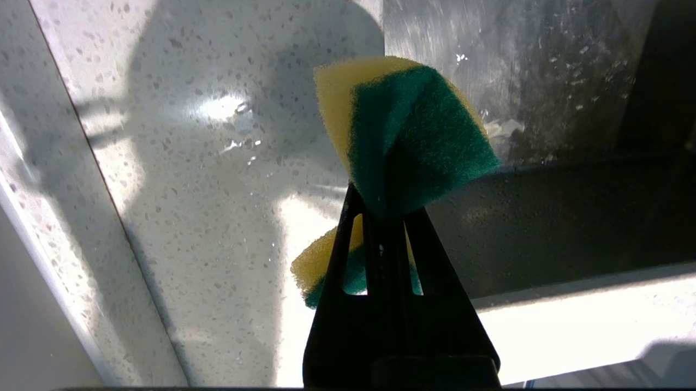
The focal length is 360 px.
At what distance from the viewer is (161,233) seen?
209 millimetres

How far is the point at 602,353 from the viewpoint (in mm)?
322

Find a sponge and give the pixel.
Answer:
[405,130]

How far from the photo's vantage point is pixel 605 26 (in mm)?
423

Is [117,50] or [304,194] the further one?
[304,194]

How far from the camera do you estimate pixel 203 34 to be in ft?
0.558

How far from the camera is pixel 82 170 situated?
0.174 meters

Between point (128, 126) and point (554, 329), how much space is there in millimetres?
344

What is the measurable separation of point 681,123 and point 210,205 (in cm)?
60.9

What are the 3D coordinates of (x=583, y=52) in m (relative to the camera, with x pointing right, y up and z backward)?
(0.284, 0.173, -0.430)

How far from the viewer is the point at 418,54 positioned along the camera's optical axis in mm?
401

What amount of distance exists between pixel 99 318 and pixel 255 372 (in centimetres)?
13.0

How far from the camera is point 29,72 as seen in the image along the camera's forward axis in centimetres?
14.8

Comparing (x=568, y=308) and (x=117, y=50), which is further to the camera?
(x=568, y=308)

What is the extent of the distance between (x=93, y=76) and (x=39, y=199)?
0.208 ft

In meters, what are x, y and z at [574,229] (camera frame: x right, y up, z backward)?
(0.233, -0.035, -0.363)

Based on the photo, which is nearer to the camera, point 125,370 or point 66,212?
point 66,212

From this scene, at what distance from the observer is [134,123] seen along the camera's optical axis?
7.15 inches
